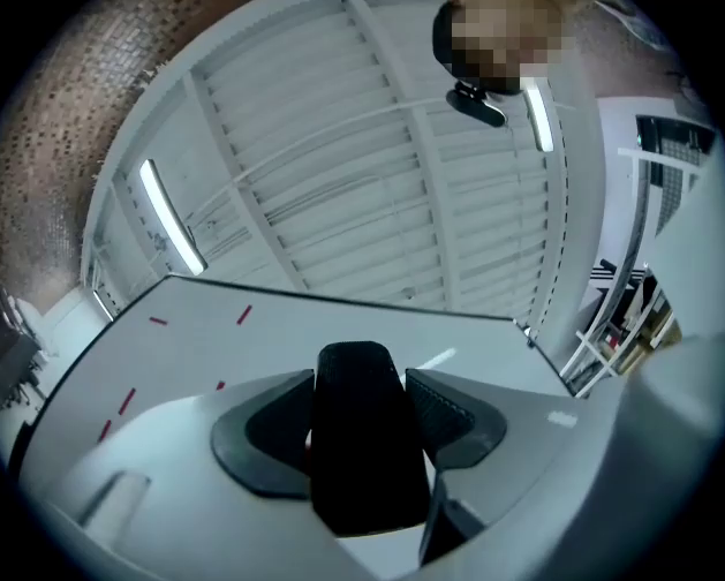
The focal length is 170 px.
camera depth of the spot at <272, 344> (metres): 0.3
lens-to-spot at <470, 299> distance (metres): 2.1
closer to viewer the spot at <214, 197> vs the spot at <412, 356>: spot at <412, 356>
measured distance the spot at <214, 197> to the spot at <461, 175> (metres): 2.2
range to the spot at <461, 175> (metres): 1.3
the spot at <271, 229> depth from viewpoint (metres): 1.5
